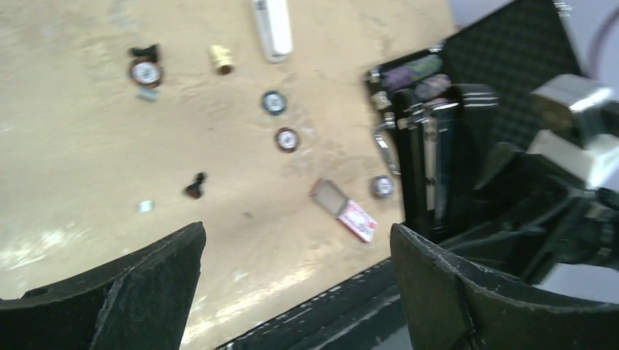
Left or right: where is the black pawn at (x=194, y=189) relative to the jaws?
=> The black pawn at (x=194, y=189) lies to the gripper's left.
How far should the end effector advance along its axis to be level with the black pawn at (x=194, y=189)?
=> Counting only the direction the gripper points, the black pawn at (x=194, y=189) is ahead of the jaw tips by 0.162 m.
